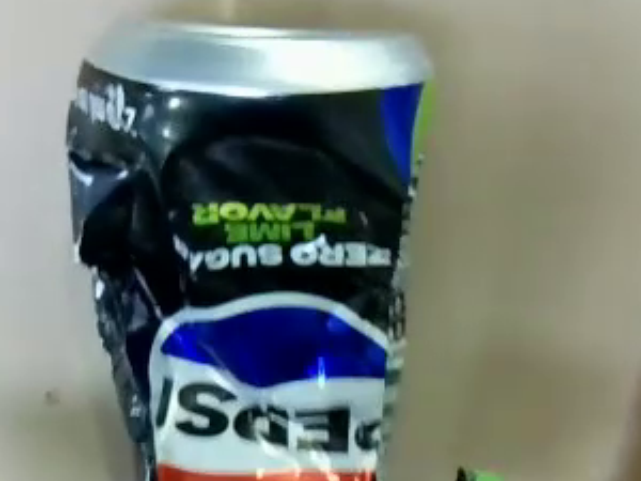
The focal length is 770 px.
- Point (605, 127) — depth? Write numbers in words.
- Fifteen centimetres
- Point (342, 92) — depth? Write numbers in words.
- Ten centimetres
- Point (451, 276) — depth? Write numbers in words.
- Fifteen centimetres
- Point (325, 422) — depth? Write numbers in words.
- Eleven centimetres
